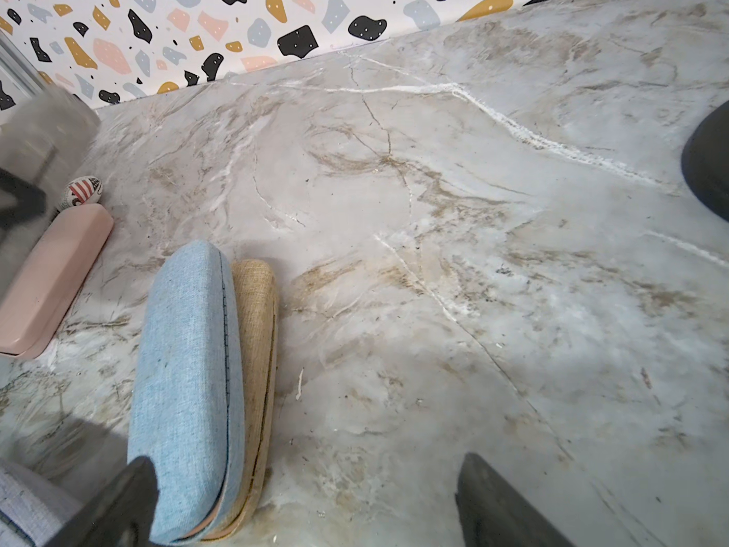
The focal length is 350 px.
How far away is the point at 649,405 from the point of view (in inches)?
7.26

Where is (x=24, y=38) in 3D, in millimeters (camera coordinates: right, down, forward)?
(-578, -374, 506)

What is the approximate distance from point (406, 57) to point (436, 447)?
362 mm

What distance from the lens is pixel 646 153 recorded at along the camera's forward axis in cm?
25.9

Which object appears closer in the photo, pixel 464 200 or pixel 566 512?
pixel 566 512

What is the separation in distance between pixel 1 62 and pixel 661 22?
900mm

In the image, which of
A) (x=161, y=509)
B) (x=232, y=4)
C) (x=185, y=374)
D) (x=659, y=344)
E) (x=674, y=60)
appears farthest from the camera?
(x=232, y=4)

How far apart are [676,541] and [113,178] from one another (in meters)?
0.56

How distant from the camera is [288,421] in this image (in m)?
0.21

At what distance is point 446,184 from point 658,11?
22.6 cm

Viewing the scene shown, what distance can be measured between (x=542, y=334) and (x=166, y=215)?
0.35m

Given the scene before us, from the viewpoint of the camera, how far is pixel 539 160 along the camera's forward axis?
10.85 inches

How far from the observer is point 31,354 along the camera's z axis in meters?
0.27

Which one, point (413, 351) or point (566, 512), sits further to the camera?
point (413, 351)

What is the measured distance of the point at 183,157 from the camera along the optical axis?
401 millimetres

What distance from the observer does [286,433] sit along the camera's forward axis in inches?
8.04

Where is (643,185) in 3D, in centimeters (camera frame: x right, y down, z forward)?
(16.7, -5.0, 24.7)

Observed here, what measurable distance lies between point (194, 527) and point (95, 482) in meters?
0.13

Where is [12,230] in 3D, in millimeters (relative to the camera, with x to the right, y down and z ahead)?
(-229, -27, 193)

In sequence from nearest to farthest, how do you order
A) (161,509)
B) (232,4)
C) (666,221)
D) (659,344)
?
(161,509) < (659,344) < (666,221) < (232,4)

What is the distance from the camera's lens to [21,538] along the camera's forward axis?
5.53 inches

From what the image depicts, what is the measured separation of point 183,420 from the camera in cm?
14.9

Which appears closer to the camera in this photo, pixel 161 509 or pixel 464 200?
pixel 161 509
